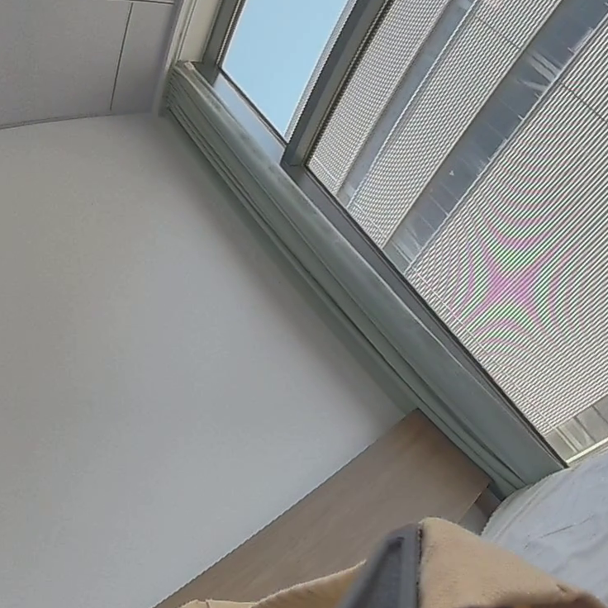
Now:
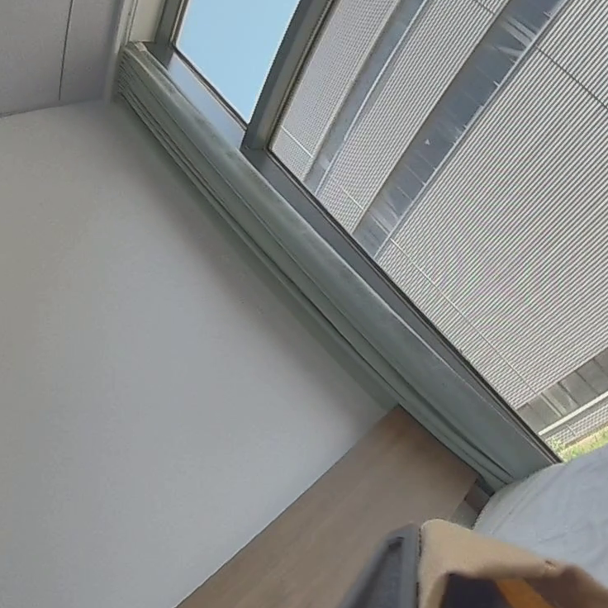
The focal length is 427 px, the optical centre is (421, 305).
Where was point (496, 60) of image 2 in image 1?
[520, 94]
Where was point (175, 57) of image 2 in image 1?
[221, 77]
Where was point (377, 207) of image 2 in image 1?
[402, 233]
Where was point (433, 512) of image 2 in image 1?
[441, 511]
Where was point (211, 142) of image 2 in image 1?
[252, 155]
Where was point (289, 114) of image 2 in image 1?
[326, 135]
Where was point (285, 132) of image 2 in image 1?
[321, 152]
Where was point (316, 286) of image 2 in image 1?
[346, 292]
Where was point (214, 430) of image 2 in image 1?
[243, 418]
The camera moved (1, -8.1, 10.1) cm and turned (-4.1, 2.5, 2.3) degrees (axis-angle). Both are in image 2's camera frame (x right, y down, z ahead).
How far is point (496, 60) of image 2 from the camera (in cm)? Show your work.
In image 1: (520, 94)
Lens distortion: too large to triangulate
Depth by eye: about 106.4 cm
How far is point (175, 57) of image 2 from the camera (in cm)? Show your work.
In image 1: (221, 77)
Lens distortion: too large to triangulate
Depth by eye: about 176.1 cm
